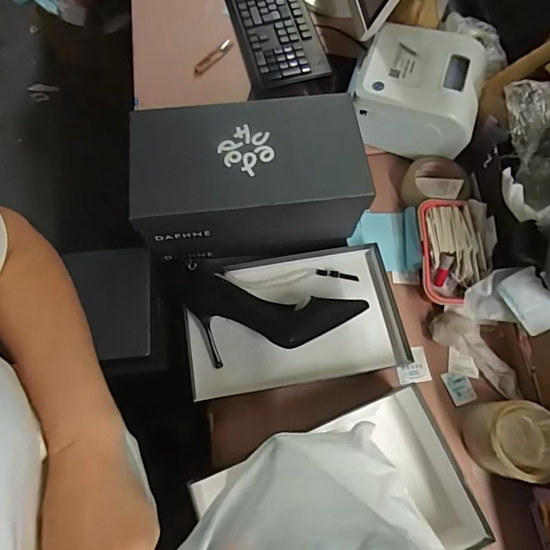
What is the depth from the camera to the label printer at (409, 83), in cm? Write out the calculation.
Edge pixels: (348, 88), (482, 87)
Physical size across the view ≈ 22.3 cm
Size in pixels = √((482 − 348)² + (88 − 87)²) = 134 px
Focal length ≈ 430 px
Distance from the camera = focal length × physical size ÷ size in pixels = 430 × 22.3 ÷ 134 = 71.6 cm
